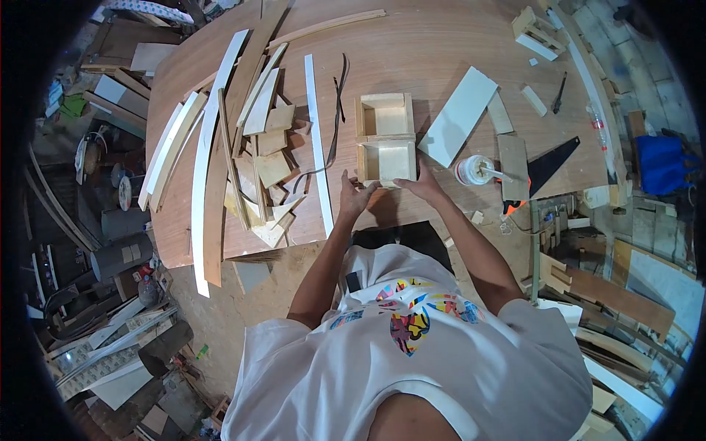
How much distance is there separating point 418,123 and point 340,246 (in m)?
0.427

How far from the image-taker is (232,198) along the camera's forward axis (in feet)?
2.200

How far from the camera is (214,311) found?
1.650 metres

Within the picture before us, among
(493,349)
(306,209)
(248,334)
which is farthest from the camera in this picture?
(306,209)

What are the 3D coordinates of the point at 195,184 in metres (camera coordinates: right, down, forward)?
(-0.653, -0.167, 0.680)

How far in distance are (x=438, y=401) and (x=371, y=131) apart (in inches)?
24.89

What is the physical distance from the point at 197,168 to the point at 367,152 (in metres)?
0.652

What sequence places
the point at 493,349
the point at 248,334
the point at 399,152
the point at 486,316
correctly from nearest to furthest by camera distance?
the point at 493,349, the point at 486,316, the point at 248,334, the point at 399,152

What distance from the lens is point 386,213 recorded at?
2.164 ft

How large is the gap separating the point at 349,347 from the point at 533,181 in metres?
0.749

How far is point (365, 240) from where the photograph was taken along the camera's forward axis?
155.5 cm

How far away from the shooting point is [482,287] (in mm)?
386

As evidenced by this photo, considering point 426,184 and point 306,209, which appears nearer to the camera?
point 426,184

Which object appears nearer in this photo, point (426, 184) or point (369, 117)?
point (426, 184)

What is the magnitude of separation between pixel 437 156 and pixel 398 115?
16.3cm

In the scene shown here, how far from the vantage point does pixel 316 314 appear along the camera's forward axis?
38.4 centimetres

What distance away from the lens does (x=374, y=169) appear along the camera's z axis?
0.622 m

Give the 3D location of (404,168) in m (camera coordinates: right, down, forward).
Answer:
(0.107, -0.163, 0.603)

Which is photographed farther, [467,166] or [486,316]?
[467,166]

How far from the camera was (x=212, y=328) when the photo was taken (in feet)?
5.645

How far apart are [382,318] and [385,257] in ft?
0.713

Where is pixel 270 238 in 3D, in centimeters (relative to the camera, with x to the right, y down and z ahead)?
(-30.8, 3.2, 69.0)

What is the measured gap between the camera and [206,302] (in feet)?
5.260
